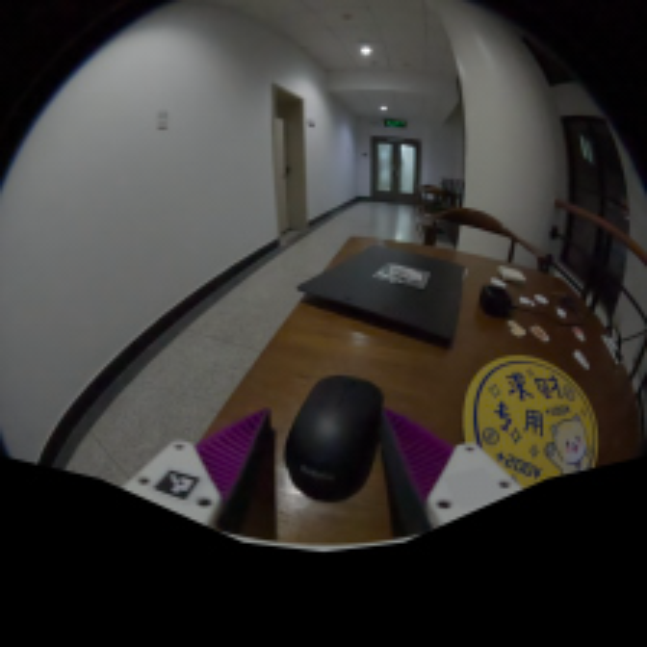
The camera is 18 cm above the table.
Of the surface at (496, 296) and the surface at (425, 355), the surface at (496, 296) is higher.
